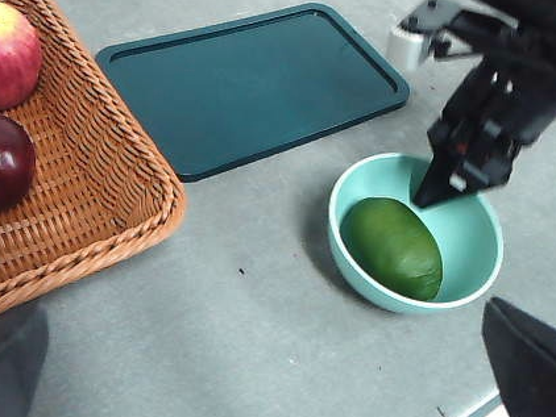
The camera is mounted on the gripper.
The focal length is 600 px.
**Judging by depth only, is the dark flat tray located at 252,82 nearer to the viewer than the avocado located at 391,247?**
nope

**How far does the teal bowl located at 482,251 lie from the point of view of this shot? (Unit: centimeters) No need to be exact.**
42 centimeters

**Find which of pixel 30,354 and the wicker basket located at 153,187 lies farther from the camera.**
the wicker basket located at 153,187

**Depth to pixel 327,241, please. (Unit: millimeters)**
457 millimeters

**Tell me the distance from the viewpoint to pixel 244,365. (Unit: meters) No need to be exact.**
0.38 meters

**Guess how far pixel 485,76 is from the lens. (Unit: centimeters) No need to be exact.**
40 centimeters

